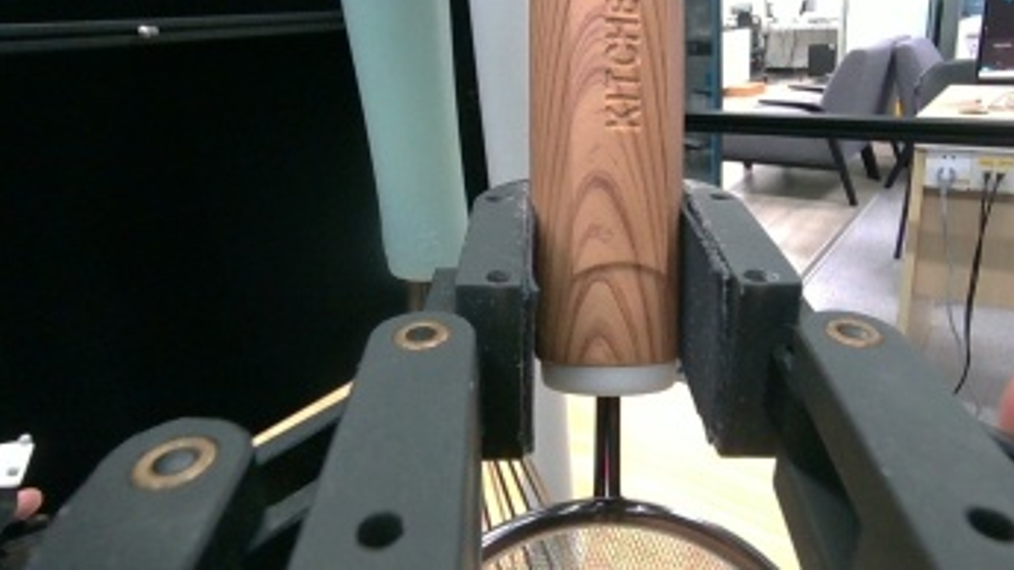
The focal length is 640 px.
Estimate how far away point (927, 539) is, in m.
0.047
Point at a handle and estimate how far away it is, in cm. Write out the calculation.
Position in the image: (606, 116)
Opposite edges: (530, 130), (683, 130)
Size in pixels = 683 - 530 = 153 px
Real size ≈ 2.3 cm
Depth = focal length × real size / size in pixels = 640 × 2.3 / 153 = 9.6 cm
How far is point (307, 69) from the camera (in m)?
1.259
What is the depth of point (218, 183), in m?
1.153
